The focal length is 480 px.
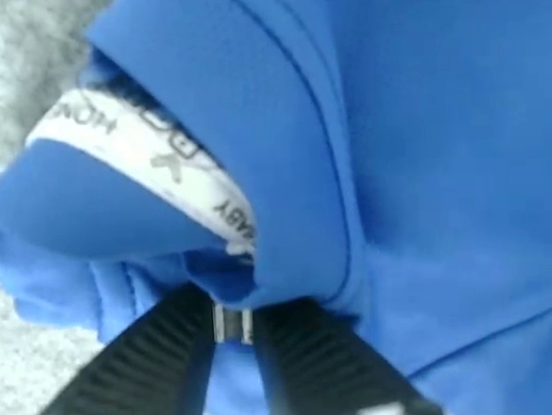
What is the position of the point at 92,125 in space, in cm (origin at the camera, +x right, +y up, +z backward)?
(-3.2, 1.4, -8.4)

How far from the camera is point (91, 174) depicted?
3.35 inches

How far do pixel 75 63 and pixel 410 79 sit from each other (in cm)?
6.8

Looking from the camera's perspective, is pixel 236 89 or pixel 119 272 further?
pixel 119 272

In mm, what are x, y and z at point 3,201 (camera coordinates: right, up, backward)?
(-47, 1, -82)

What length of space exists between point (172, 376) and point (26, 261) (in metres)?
0.039

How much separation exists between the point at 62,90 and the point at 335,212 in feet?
0.204

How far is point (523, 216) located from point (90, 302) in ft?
0.340

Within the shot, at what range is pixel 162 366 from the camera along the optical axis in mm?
92

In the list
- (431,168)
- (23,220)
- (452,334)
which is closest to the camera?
(23,220)

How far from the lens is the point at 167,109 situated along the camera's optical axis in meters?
0.086

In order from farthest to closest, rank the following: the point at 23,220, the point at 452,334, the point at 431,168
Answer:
the point at 452,334, the point at 431,168, the point at 23,220

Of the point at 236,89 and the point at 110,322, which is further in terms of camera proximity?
the point at 110,322

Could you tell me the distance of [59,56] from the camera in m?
0.095

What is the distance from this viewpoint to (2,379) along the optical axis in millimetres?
131

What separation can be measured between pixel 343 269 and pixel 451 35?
53mm

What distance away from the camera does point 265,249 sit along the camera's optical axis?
0.096 m

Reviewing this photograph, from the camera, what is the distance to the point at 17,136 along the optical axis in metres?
0.102

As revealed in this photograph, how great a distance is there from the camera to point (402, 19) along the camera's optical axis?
0.304ft

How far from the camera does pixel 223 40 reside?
8.2 centimetres

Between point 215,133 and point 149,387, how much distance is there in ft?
0.153

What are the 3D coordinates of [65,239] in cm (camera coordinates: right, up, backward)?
(-3.7, -0.6, -8.4)

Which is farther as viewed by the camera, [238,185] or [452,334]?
[452,334]
